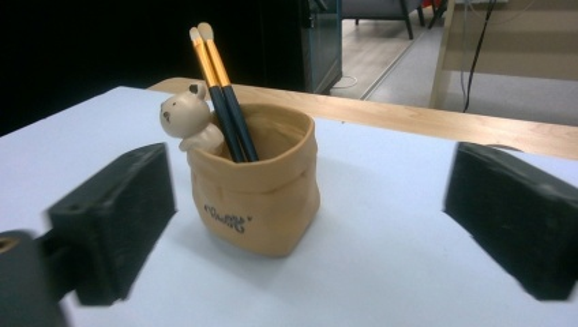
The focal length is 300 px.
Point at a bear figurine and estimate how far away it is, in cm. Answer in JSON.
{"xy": [186, 111], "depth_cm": 15.3}
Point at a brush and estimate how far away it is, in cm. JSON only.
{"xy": [205, 30], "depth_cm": 19.7}
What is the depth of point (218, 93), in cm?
19.0
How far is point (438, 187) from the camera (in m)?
0.228
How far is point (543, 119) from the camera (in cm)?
156.7
